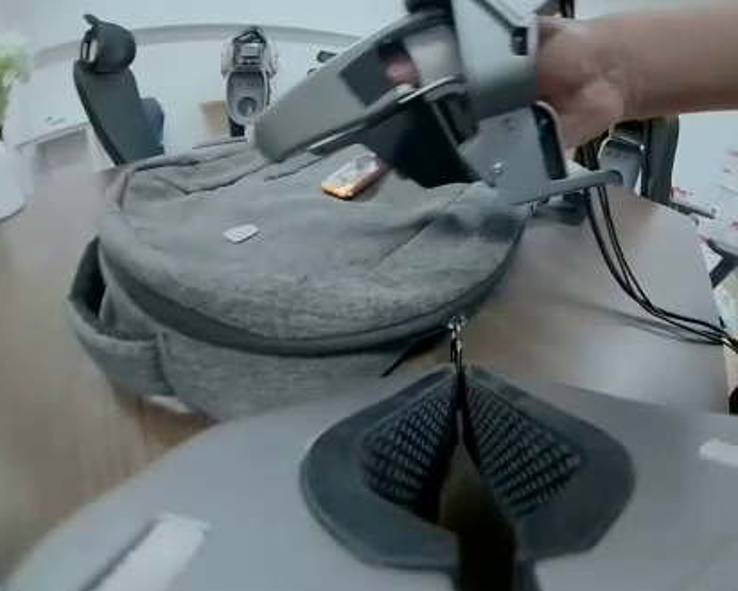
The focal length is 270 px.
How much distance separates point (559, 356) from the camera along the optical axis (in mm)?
141

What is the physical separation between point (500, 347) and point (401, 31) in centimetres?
17.3

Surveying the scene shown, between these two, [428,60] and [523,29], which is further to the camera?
[428,60]

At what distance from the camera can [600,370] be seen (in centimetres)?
12.7

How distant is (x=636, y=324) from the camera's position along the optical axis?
146 millimetres

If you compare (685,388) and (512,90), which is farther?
(685,388)

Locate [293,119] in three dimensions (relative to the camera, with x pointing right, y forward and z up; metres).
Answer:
(-0.039, 0.111, 0.077)

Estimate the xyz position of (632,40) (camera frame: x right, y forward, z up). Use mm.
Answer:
(116, 50, 117)

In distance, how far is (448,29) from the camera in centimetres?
7.4

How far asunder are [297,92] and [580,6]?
3.939m

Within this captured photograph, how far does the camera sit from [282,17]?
6.476 feet

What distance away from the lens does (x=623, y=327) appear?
0.480ft

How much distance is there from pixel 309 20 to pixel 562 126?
11.550 feet

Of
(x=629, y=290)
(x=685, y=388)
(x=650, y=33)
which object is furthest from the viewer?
(x=629, y=290)

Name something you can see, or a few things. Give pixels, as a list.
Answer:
- grey fabric backpack (288,268)

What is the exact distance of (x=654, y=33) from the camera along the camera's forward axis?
41mm

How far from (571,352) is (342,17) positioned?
12.289ft

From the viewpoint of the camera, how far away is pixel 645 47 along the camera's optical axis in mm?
48
